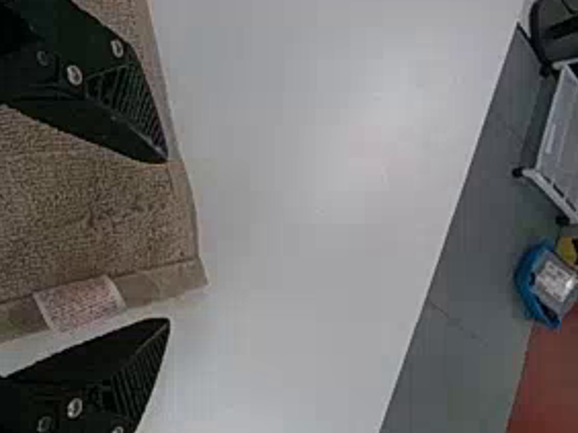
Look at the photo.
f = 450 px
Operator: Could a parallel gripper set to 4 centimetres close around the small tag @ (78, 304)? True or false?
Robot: True.
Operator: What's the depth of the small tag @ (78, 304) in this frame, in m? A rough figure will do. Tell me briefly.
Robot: The camera sees the small tag @ (78, 304) at a depth of 0.18 metres.
